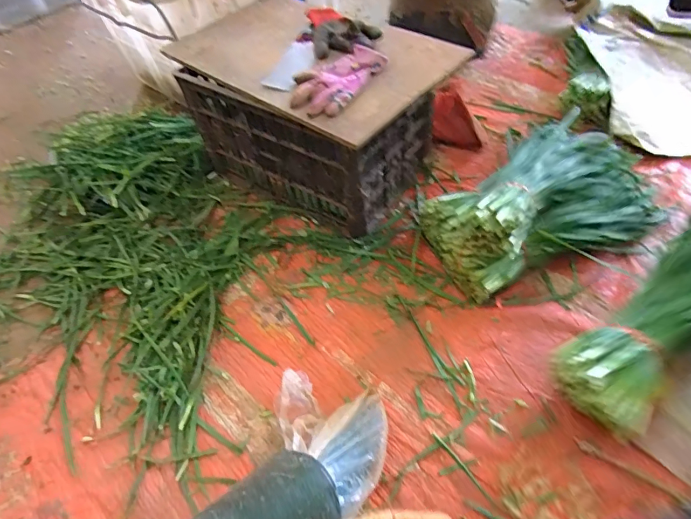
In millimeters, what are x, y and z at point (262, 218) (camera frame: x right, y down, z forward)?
(-195, -95, 985)

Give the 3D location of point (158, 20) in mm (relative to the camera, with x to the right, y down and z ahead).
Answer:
(-451, -576, 1016)

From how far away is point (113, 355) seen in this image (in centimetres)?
79.0

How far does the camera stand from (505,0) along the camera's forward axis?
1.602m

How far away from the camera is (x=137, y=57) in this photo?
128.4 cm

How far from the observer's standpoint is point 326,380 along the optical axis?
2.462 ft

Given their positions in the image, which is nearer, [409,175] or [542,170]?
[542,170]

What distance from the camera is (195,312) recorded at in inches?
31.70

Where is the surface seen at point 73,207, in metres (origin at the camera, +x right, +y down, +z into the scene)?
(-0.673, -0.129, 1.039)

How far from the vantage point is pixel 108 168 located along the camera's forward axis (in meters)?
1.004

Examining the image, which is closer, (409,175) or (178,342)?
(178,342)

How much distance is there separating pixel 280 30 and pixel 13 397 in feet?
3.019

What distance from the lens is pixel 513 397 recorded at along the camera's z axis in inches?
27.26

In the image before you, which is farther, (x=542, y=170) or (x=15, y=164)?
(x=15, y=164)

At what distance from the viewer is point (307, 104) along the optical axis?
0.729 meters

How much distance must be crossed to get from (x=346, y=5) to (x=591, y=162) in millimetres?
1258

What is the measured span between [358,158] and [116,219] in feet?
1.987

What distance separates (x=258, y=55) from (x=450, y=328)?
68.0 centimetres

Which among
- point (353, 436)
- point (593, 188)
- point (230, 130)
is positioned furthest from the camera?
point (230, 130)

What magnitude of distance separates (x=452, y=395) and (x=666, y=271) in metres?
0.389

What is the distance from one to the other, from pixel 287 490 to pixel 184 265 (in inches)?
21.25

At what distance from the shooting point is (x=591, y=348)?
2.050 ft

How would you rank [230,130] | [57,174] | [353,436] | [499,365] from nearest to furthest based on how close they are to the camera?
[353,436]
[499,365]
[230,130]
[57,174]
